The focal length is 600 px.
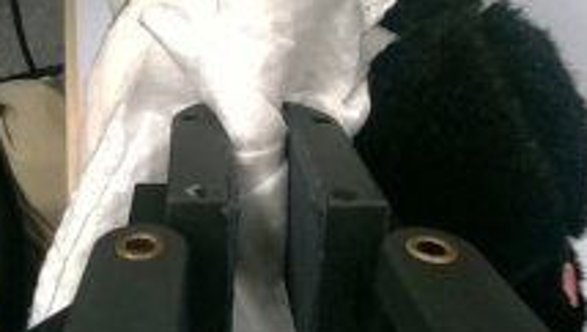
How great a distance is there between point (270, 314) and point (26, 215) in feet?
1.046

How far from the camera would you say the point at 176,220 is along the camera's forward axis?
0.242 feet

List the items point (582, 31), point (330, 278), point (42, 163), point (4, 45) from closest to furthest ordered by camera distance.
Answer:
point (330, 278) < point (582, 31) < point (42, 163) < point (4, 45)

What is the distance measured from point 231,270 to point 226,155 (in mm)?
17

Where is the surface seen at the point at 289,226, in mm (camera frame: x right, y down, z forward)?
(-1, 9, 95)

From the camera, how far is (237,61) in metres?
0.097

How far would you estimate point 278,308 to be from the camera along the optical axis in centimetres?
9.9

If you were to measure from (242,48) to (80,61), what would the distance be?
8.99 inches

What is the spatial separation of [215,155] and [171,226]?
1.5 cm

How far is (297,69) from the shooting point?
106 millimetres

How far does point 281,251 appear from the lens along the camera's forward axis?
9.7cm

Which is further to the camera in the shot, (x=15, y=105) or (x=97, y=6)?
(x=15, y=105)

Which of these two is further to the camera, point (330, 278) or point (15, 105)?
point (15, 105)

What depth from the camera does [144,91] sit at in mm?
110

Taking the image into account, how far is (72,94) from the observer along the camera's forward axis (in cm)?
29.9

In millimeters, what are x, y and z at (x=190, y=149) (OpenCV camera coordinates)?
(-15, -2, 86)

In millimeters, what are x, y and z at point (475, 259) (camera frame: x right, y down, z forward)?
(20, 10, 71)

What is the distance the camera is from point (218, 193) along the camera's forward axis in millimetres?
75

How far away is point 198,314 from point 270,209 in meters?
0.023

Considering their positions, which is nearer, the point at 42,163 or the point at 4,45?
the point at 42,163

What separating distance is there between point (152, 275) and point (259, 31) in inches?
1.90

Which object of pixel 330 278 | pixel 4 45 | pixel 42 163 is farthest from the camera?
pixel 4 45

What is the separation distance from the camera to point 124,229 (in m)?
0.070
